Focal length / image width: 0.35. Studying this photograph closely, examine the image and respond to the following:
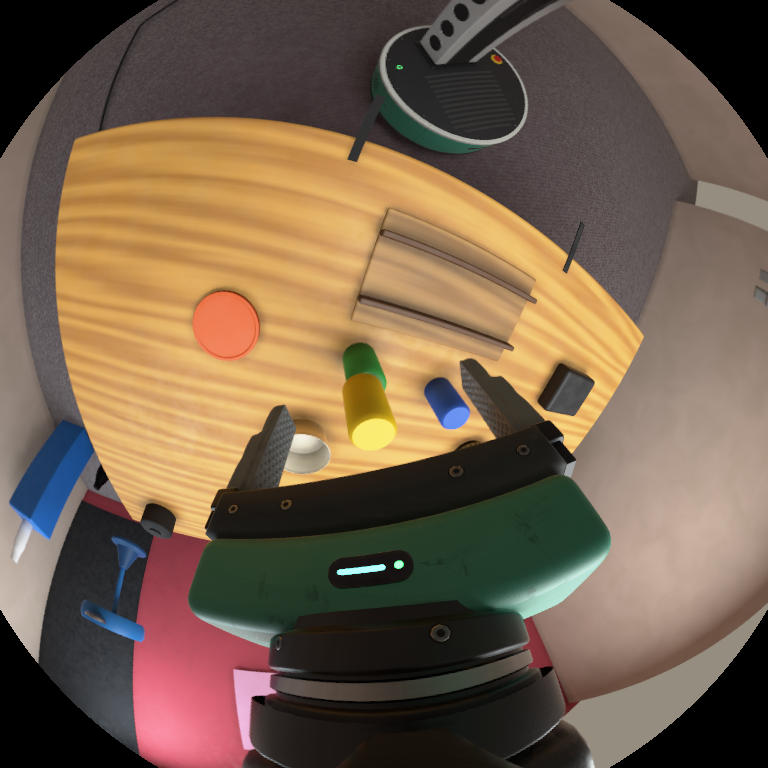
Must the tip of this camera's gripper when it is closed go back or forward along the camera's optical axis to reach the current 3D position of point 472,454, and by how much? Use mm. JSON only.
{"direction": "back", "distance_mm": 92}

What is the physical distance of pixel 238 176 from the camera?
249mm

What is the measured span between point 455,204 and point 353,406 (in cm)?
33.0

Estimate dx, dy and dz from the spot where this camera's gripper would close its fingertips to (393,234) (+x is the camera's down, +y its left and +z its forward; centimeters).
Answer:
(-20.5, -1.9, 15.2)

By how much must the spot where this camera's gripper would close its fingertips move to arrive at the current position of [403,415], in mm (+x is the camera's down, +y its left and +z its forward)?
(55, -45, 363)

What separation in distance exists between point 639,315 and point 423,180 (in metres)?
2.550

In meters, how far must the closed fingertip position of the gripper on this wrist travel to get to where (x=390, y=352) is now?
0.289

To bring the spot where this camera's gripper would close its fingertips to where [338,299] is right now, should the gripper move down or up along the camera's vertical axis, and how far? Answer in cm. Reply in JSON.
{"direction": "up", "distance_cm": 13.3}

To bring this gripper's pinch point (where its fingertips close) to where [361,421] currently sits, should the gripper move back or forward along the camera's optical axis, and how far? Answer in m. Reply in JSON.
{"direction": "forward", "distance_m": 0.116}

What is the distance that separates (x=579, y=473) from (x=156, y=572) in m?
3.813

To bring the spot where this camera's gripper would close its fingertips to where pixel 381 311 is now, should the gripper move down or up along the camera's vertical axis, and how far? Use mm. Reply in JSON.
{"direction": "up", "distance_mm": 118}

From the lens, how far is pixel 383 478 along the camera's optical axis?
73 mm

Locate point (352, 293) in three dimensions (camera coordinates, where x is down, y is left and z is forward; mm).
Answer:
(-134, 47, 381)

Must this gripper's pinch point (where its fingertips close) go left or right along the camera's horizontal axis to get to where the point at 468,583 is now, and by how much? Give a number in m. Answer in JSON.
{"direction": "right", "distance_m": 0.023}

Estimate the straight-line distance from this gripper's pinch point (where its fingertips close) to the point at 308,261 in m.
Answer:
0.271

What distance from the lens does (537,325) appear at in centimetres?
47.9

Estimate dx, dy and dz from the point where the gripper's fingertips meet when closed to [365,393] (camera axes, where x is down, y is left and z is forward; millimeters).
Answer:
(3, 15, 149)

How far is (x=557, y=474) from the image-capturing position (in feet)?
0.196

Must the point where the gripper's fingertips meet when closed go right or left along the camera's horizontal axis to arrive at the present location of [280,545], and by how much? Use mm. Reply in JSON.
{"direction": "left", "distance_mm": 20}

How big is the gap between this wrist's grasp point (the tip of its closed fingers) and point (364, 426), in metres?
0.126
